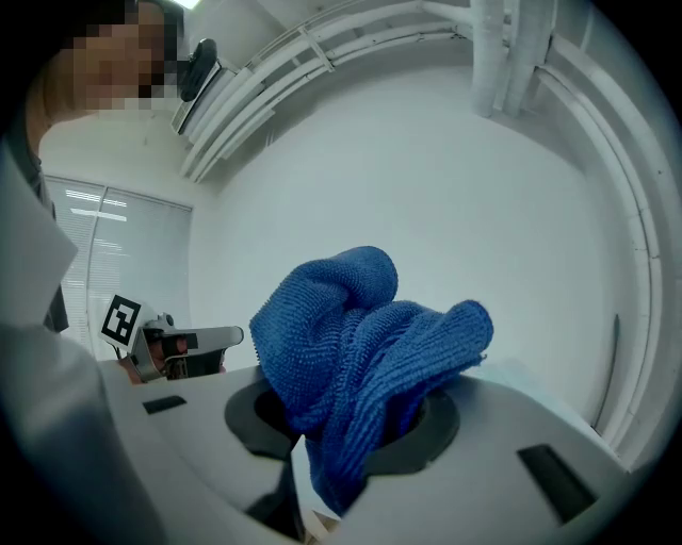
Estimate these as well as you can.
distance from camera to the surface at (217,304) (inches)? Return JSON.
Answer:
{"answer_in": 53.0}
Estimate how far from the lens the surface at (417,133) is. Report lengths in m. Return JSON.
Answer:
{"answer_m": 0.645}
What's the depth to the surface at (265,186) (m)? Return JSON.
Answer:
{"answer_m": 1.150}
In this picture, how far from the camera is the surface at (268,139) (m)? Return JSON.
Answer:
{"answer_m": 1.249}
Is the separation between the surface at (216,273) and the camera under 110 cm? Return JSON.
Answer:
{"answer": false}
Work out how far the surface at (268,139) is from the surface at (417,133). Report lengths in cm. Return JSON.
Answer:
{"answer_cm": 140.6}
